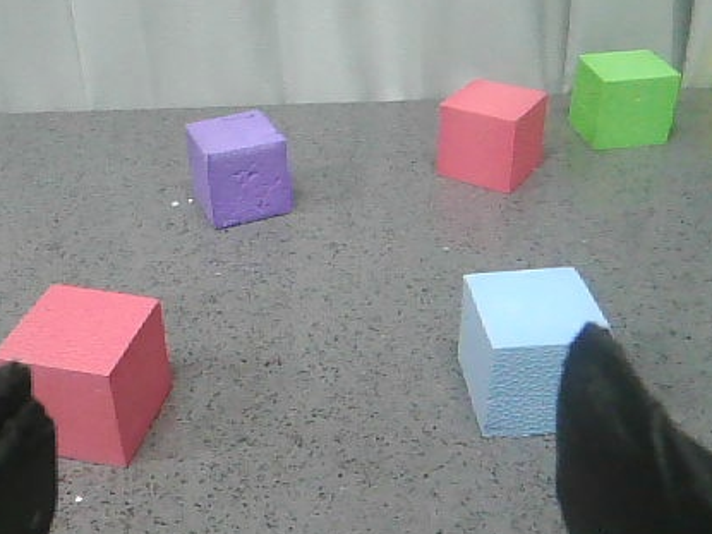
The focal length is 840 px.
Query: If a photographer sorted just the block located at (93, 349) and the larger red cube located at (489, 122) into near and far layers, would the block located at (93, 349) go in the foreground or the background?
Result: the foreground
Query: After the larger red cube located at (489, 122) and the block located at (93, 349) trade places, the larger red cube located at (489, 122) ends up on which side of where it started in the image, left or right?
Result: left
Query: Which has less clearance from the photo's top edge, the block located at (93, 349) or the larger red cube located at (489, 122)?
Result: the larger red cube
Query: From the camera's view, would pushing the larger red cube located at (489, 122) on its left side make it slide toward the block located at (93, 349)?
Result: no
